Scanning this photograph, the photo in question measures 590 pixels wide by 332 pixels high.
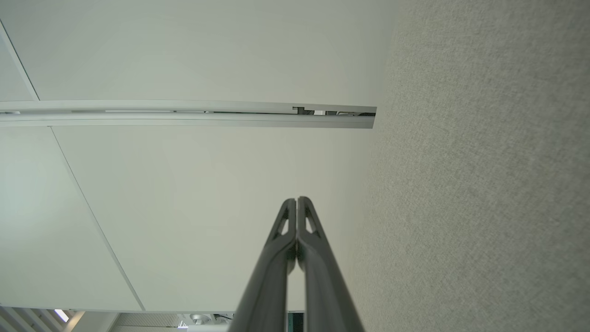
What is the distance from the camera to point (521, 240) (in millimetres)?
118

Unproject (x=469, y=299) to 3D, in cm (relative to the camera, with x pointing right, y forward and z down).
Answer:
(12.3, 14.9, 9.4)

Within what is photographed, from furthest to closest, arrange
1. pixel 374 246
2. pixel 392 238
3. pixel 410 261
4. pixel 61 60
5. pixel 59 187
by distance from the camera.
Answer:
pixel 59 187
pixel 61 60
pixel 374 246
pixel 392 238
pixel 410 261

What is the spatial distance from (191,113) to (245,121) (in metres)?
0.143

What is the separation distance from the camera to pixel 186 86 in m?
0.573

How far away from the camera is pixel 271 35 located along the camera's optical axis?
20.98 inches

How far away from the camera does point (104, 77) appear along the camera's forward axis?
560 millimetres

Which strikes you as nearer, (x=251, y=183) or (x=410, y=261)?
(x=410, y=261)

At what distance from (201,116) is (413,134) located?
52.9 centimetres

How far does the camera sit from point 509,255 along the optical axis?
12.4 centimetres

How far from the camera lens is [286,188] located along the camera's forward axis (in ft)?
2.381

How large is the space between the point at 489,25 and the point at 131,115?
71.9 cm

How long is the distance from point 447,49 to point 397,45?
0.130 m

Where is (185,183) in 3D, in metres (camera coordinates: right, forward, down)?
(-0.331, 0.697, 0.061)

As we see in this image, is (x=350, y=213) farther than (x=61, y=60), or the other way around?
(x=350, y=213)

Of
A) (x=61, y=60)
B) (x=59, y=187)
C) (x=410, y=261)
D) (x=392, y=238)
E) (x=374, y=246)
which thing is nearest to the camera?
(x=410, y=261)

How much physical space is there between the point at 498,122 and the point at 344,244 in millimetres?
795

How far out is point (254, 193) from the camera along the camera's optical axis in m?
0.728

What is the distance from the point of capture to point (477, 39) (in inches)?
6.12

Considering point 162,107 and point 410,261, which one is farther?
point 162,107

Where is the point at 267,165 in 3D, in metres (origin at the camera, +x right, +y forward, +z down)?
(-0.075, 0.684, 0.007)

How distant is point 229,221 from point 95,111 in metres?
0.493

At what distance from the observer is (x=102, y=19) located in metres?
0.506
